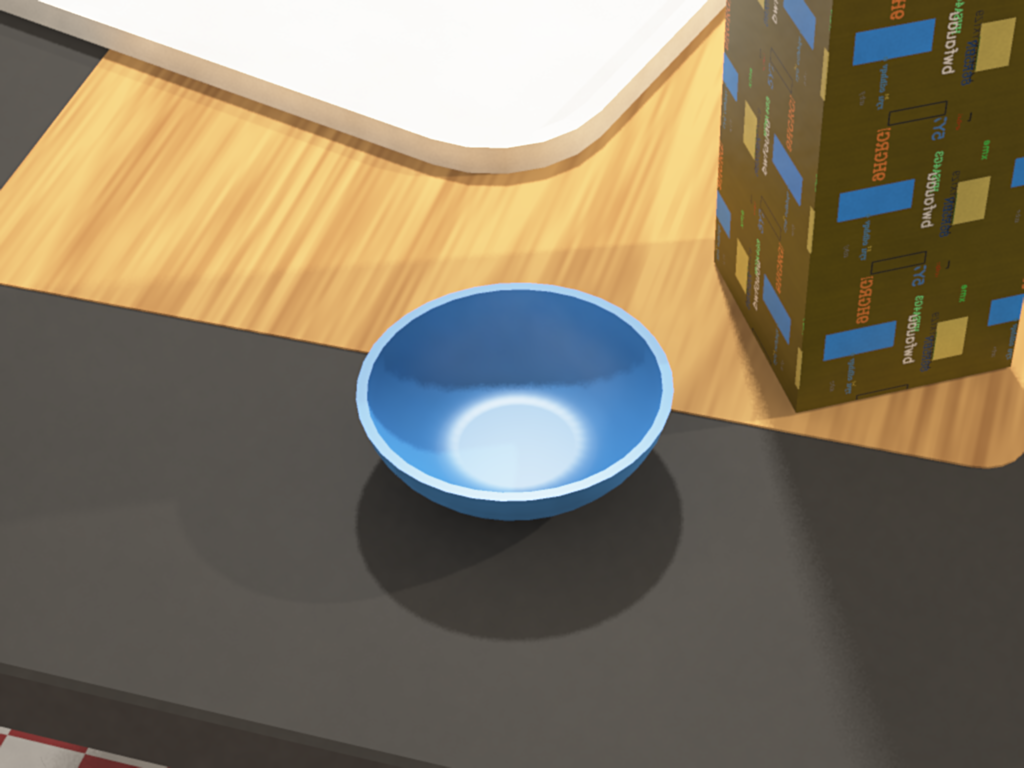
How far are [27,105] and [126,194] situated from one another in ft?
0.226

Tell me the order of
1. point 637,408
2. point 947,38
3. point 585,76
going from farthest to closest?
point 585,76
point 637,408
point 947,38

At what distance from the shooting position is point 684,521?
0.590 metres

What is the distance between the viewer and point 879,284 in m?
0.592

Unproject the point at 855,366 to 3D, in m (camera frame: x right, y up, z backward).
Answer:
(0.101, 0.005, -0.612)

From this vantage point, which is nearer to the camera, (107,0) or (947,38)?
(947,38)

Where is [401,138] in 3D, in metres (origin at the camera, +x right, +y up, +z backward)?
(-0.038, 0.084, -0.714)

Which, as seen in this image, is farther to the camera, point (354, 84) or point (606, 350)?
point (354, 84)

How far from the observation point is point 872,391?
0.621 meters

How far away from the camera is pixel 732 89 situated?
615mm

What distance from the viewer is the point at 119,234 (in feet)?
2.266

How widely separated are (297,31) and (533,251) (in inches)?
6.01

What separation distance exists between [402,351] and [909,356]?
0.490ft

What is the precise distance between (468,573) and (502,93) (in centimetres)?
22.2

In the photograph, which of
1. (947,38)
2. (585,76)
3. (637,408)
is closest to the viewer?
(947,38)

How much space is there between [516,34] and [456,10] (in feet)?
0.092

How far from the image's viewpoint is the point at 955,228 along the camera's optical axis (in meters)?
0.585

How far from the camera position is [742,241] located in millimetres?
636

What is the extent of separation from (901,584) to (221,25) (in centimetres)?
35.0

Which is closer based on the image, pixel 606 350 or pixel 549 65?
pixel 606 350

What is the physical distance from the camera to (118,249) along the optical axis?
2.247 ft

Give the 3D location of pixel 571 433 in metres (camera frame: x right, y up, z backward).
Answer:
(0.017, -0.014, -0.611)

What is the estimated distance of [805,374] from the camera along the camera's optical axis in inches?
23.96
